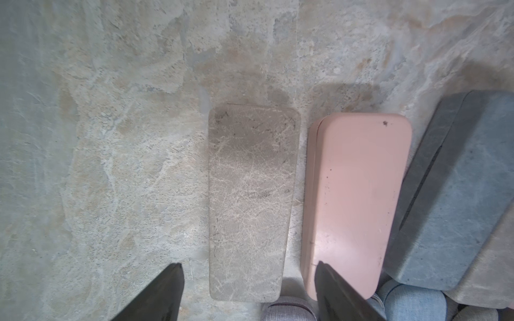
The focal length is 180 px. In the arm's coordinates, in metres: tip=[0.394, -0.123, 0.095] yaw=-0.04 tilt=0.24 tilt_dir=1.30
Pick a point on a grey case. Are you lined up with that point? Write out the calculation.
Grey case: pixel (250, 205)
Spot straight below the gripper: (246, 221)
Offset right in the image ≈ 0.003 m
Offset up in the image ≈ 0.013 m
Image right, in the arm's axes = (cos(yaw), sin(yaw)) = (cos(-0.04), sin(-0.04)) = (0.999, -0.040)
Image up, in the arm's axes = (-sin(yaw), cos(yaw)) = (0.040, 0.999)
Move = offset right × image right + offset up × image up = 0.003 × (0.999, -0.040) + 0.013 × (0.040, 0.999) = (0.004, 0.013) m
Goal = tip + move = (0.394, -0.123) + (0.004, 0.013) = (0.398, -0.110) m
Distance to move = √(0.004² + 0.013²) = 0.014 m
Lined up (within 0.02 m)? 0.014 < 0.02, so yes
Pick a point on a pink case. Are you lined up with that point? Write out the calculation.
Pink case: pixel (354, 199)
Spot straight below the gripper: (246, 221)
Offset right in the image ≈ 0.081 m
Offset up in the image ≈ 0.018 m
Image right, in the arm's axes = (cos(yaw), sin(yaw)) = (cos(-0.04), sin(-0.04)) = (0.999, -0.040)
Image up, in the arm's axes = (-sin(yaw), cos(yaw)) = (0.040, 0.999)
Move = offset right × image right + offset up × image up = 0.081 × (0.999, -0.040) + 0.018 × (0.040, 0.999) = (0.082, 0.015) m
Goal = tip + move = (0.394, -0.123) + (0.082, 0.015) = (0.476, -0.108) m
Distance to move = √(0.082² + 0.015²) = 0.083 m
Lined up (within 0.02 m)? 0.083 ≥ 0.02, so no
